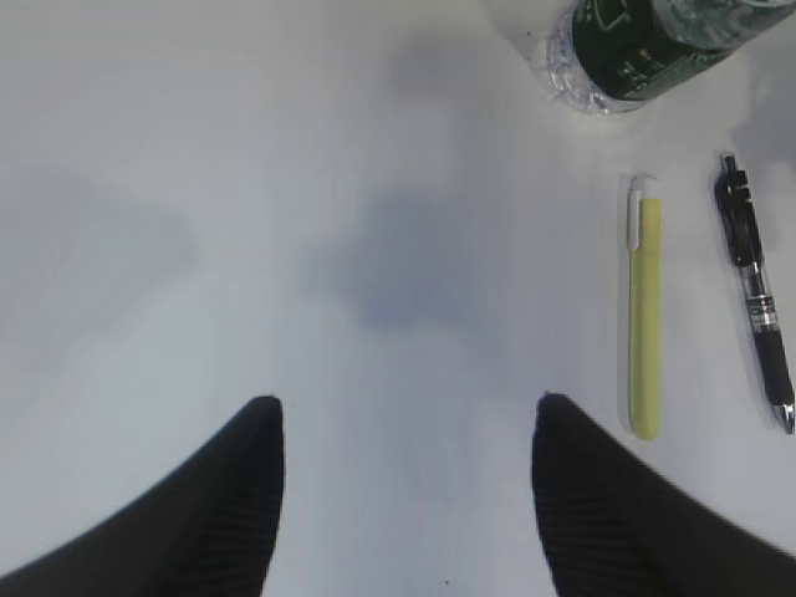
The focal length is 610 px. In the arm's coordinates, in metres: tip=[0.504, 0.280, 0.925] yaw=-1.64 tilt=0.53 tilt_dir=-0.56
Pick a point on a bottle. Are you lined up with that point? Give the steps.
Bottle: at (617, 52)
Where the gripper would land: (312, 382)
Error right in the image: about 0.121 m
Error up in the image: about 0.141 m
Image right, in the arm's axes = (cos(yaw), sin(yaw)) = (cos(-1.64), sin(-1.64)) = (-0.069, -0.998)
Image up, in the arm's axes = (-sin(yaw), cos(yaw)) = (0.998, -0.069)
Move = error right * image right + error up * image up = 0.121 * (-0.069, -0.998) + 0.141 * (0.998, -0.069) = (0.132, -0.130) m
Target = tip + move = (0.504, 0.280) + (0.132, -0.130) = (0.636, 0.150) m
Distance to move = sqrt(0.132^2 + (-0.130)^2) = 0.185 m
Lined up (within 0.02 m)? 0.185 >= 0.02, so no
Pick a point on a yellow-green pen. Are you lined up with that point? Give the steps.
Yellow-green pen: at (644, 224)
Where the gripper would land: (312, 382)
Error right in the image: about 0.162 m
Error up in the image: about 0.076 m
Image right, in the arm's axes = (cos(yaw), sin(yaw)) = (cos(-1.64), sin(-1.64)) = (-0.069, -0.998)
Image up, in the arm's axes = (-sin(yaw), cos(yaw)) = (0.998, -0.069)
Move = error right * image right + error up * image up = 0.162 * (-0.069, -0.998) + 0.076 * (0.998, -0.069) = (0.065, -0.167) m
Target = tip + move = (0.504, 0.280) + (0.065, -0.167) = (0.569, 0.113) m
Distance to move = sqrt(0.065^2 + (-0.167)^2) = 0.179 m
Lined up (within 0.02 m)? 0.179 >= 0.02, so no
